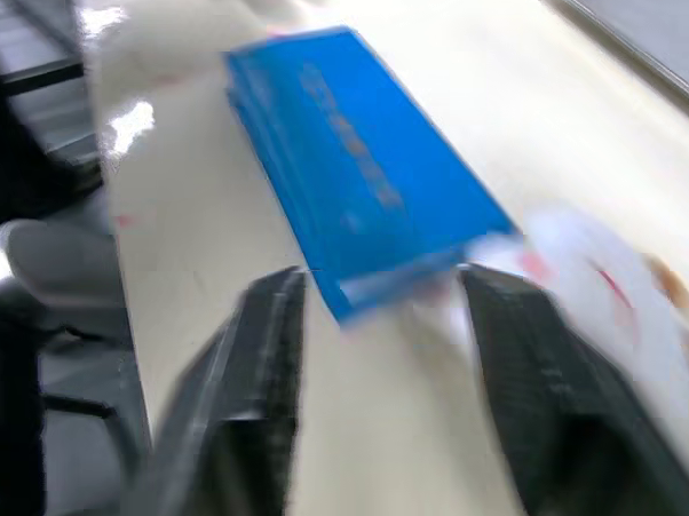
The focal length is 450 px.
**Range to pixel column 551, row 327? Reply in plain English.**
70 mm.

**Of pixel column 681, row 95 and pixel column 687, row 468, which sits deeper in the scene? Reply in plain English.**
Looks like pixel column 681, row 95.

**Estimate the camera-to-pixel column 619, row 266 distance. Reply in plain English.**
I'd estimate 186 mm.

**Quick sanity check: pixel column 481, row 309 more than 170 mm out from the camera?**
No

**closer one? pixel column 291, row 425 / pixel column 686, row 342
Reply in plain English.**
It's pixel column 291, row 425.

